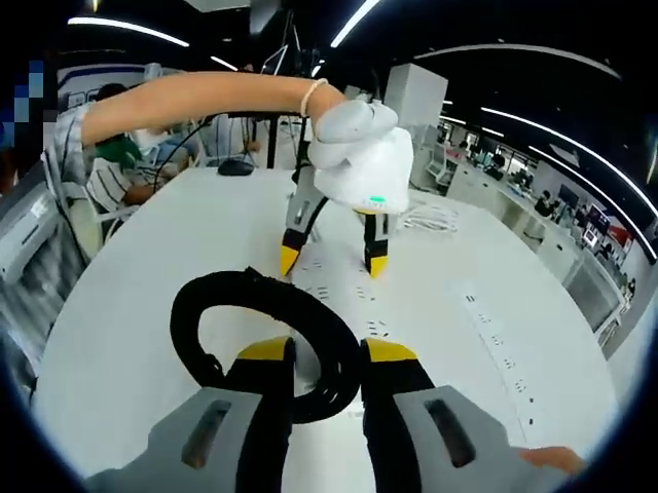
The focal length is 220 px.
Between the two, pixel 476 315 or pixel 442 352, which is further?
pixel 476 315

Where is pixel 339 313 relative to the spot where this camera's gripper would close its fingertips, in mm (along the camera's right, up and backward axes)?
(1, -10, -77)

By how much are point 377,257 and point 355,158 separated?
0.15 m

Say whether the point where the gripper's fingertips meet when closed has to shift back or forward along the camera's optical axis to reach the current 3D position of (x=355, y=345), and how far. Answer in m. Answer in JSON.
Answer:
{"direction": "back", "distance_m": 0.033}

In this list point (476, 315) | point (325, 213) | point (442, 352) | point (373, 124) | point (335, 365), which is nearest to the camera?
point (335, 365)

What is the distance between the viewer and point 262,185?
0.51 meters

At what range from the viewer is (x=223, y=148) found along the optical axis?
1014 mm

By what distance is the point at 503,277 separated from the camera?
37.3 centimetres

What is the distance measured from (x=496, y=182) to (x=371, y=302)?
321.2 centimetres

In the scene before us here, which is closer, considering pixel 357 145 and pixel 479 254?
pixel 357 145

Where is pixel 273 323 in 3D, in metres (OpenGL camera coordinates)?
(-0.055, -0.081, -0.215)

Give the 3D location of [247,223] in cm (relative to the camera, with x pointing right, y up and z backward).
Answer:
(-13.7, 4.0, -35.8)

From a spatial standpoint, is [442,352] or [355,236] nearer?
[442,352]

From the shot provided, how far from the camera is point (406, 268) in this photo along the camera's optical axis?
1.100 ft

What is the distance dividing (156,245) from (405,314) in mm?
374

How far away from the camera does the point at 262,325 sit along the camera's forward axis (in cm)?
21.0

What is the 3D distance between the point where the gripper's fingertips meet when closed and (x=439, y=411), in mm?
83

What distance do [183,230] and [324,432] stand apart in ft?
1.14

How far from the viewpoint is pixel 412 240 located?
41.6 cm

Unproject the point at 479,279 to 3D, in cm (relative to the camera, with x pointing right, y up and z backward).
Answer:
(30.2, -6.6, -34.9)

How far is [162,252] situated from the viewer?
0.26 meters

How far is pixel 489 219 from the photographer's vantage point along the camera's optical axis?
0.72 meters

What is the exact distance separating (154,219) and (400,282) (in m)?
0.45

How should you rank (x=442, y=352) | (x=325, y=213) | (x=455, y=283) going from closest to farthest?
(x=442, y=352)
(x=455, y=283)
(x=325, y=213)

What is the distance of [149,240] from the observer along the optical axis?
26.6 centimetres

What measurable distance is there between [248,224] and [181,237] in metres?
0.12

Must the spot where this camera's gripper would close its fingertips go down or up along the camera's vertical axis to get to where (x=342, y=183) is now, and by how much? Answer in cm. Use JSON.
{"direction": "up", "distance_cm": 9.7}
